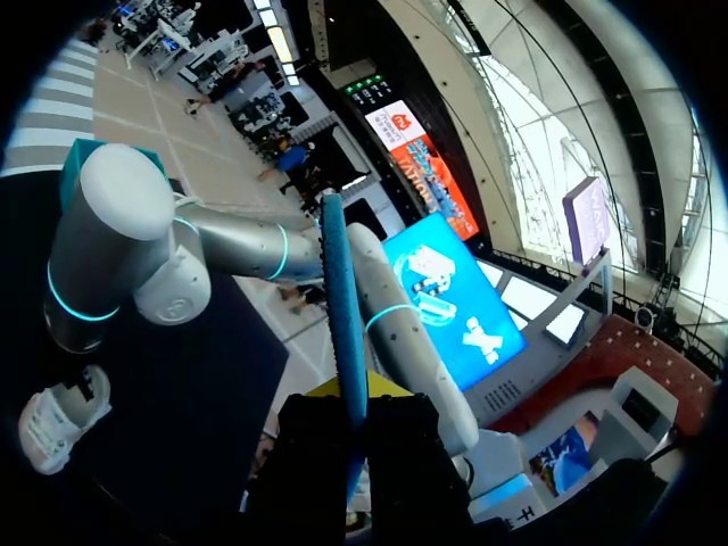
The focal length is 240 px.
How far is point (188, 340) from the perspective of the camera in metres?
0.528

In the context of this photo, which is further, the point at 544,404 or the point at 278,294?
the point at 278,294

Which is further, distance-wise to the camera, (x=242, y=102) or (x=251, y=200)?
(x=242, y=102)

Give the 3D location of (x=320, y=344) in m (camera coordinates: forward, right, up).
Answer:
(3.380, -0.608, -0.953)

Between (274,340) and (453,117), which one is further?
(453,117)

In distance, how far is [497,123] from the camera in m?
4.874

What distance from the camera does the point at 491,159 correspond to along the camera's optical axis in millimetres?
5626

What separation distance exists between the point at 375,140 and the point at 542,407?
7.995 metres

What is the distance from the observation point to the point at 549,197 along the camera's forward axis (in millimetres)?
4247

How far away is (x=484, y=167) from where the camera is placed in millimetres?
5872

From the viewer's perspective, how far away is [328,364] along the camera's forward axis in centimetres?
322.2

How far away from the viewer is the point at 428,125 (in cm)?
636.9

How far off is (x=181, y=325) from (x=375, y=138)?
8.031 metres

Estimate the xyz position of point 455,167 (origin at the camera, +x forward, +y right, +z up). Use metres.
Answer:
(6.661, 2.968, 3.517)

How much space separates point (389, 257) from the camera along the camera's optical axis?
59.12 inches

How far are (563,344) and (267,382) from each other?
285.6cm

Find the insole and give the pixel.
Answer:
[342,307]

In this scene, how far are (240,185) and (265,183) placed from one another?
1.778m
